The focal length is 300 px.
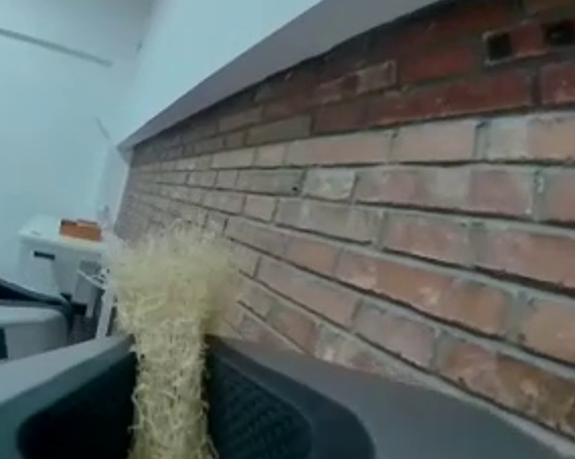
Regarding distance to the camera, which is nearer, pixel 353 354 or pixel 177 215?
pixel 353 354

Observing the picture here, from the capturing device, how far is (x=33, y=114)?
162.0 centimetres

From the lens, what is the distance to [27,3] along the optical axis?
1380 mm

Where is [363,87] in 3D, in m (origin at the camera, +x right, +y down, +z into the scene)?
(0.137, -0.229, 0.500)

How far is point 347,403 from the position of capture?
0.219 ft

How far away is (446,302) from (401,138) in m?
0.221

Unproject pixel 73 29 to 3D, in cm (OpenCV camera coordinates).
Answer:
(-158.5, -161.4, 168.0)

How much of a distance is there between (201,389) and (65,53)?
2.686 metres

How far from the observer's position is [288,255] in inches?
22.54

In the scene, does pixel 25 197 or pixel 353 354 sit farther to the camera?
pixel 25 197

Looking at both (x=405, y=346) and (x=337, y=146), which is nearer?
(x=405, y=346)

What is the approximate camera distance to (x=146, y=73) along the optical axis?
143.6 cm

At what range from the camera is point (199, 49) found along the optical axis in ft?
2.542

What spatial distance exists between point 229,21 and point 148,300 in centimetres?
74.7

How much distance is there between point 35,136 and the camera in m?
1.663

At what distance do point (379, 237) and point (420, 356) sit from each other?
15.9cm

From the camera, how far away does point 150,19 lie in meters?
1.978

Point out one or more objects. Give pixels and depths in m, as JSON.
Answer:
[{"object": "scrubber", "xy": [171, 369], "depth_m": 0.087}]
